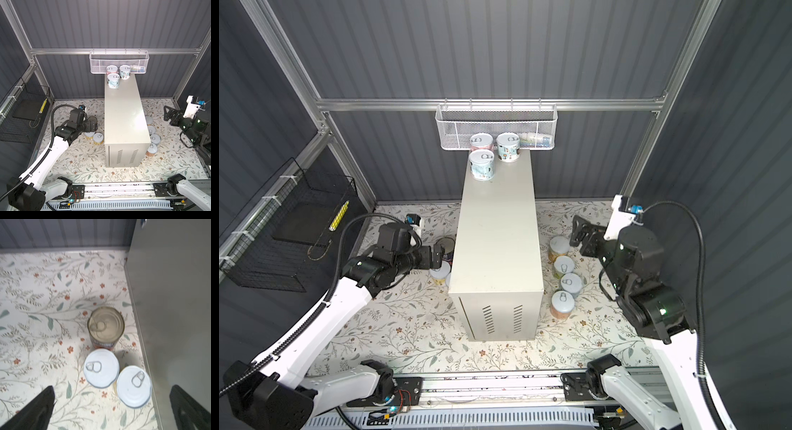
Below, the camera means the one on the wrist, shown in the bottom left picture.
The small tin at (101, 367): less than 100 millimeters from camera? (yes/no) No.
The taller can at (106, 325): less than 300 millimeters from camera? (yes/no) Yes.
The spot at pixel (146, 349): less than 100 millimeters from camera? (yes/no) No.
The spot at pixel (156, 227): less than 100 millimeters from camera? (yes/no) No.
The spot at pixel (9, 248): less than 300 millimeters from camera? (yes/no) No.
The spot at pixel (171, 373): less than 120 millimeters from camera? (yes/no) No.
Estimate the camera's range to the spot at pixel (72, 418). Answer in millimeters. Around 270 millimeters.
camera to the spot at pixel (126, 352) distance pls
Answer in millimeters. Around 324 millimeters.
